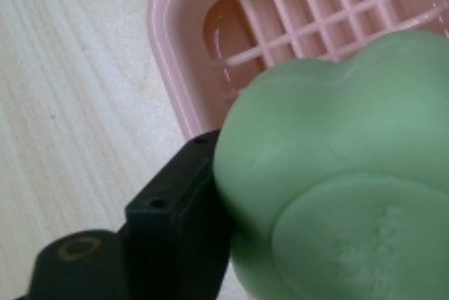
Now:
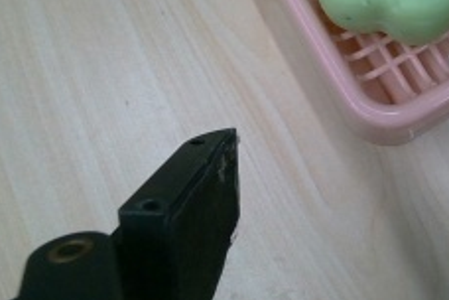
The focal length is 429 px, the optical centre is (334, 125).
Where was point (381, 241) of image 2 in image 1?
out of view
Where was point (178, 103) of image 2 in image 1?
hidden
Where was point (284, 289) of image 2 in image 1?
out of view
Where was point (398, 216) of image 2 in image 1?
out of view
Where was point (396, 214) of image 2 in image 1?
out of view
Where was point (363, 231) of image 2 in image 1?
out of view
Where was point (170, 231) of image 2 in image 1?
on the gripper
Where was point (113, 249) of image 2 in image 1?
on the gripper
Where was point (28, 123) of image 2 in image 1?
out of view
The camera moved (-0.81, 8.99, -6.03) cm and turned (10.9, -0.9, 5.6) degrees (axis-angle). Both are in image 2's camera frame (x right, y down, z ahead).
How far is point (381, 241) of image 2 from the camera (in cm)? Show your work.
Same point in image 1: out of view, so can't triangulate
Estimated depth ≈ 17.3 cm
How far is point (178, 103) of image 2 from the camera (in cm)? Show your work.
Same point in image 1: hidden, so can't triangulate
Estimated depth ≈ 19.2 cm
